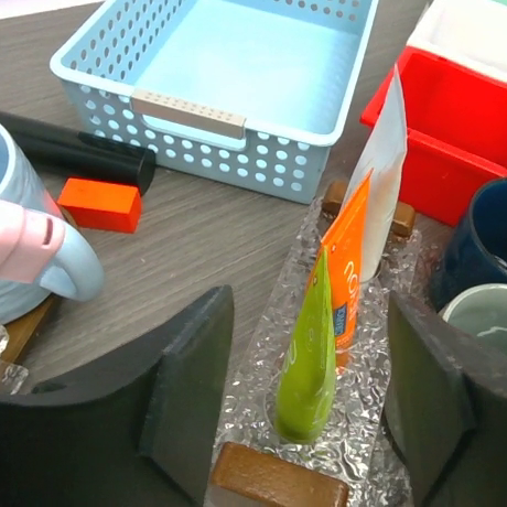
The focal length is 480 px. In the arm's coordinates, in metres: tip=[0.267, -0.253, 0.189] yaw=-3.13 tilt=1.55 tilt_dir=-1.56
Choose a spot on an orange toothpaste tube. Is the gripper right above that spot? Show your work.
Orange toothpaste tube: at (342, 241)
Where the gripper would land: (282, 397)
Gap right in the image ≈ 0.017 m
Gap up in the image ≈ 0.044 m
Image right, in the arm's axes = (cos(yaw), sin(yaw)) = (cos(-3.13), sin(-3.13)) = (-1.000, -0.012)
Image up, in the arm's axes = (-sin(yaw), cos(yaw)) = (0.012, -1.000)
Move = gap right · image right + gap up · image up = 0.017 · (-1.000, -0.012) + 0.044 · (0.012, -1.000) = (-0.016, -0.044) m
Target = tip + move = (0.267, -0.253) + (-0.016, -0.044) = (0.251, -0.297) m
Length of the move = √((-0.016)² + (-0.044)²) = 0.047 m
Lined up (within 0.02 m)? 0.047 ≥ 0.02, so no
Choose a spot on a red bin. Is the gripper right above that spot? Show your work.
Red bin: at (487, 129)
Where the gripper would land: (282, 397)
Gap right in the image ≈ 0.182 m
Gap up in the image ≈ 0.278 m
Image right, in the arm's axes = (cos(yaw), sin(yaw)) = (cos(-3.13), sin(-3.13)) = (-1.000, -0.012)
Image up, in the arm's axes = (-sin(yaw), cos(yaw)) = (0.012, -1.000)
Move = gap right · image right + gap up · image up = 0.182 · (-1.000, -0.012) + 0.278 · (0.012, -1.000) = (-0.179, -0.280) m
Target = tip + move = (0.267, -0.253) + (-0.179, -0.280) = (0.088, -0.533) m
Length of the move = √((-0.179)² + (-0.280)²) = 0.332 m
Lined up (within 0.02 m)? 0.332 ≥ 0.02, so no
